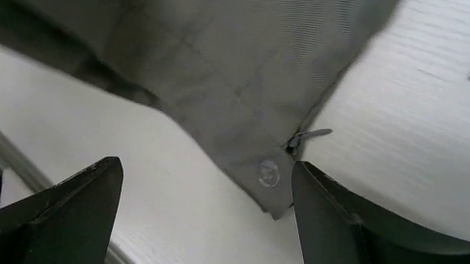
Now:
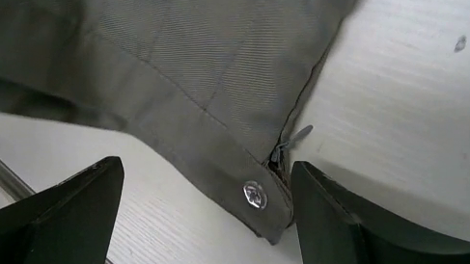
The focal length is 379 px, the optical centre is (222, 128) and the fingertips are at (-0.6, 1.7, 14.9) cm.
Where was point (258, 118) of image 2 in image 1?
[284, 107]
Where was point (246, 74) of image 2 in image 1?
[281, 69]
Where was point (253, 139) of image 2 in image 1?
[276, 125]
